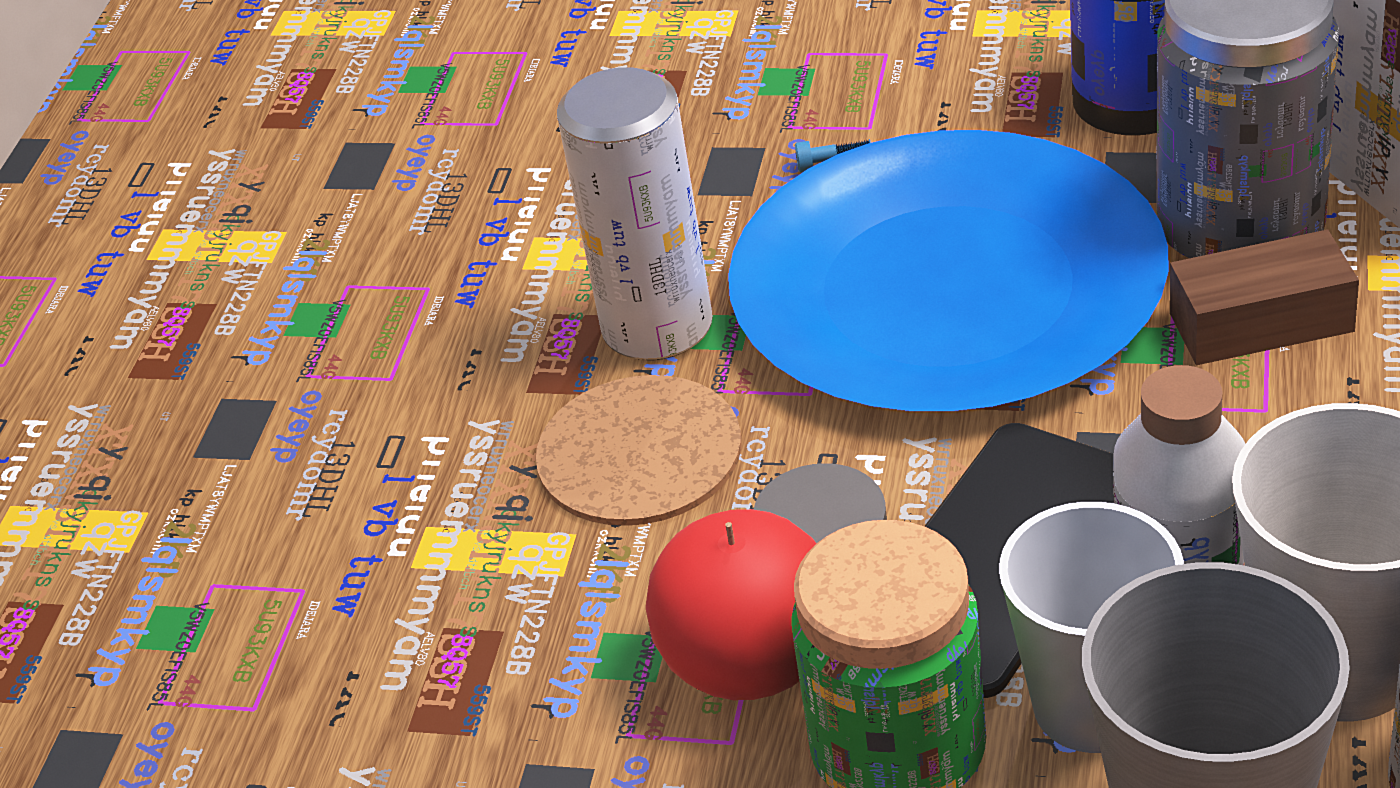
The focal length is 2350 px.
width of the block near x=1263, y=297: 48 mm
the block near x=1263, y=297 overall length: 82 mm
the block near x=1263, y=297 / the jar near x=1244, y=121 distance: 77 mm
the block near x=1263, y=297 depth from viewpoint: 1028 mm
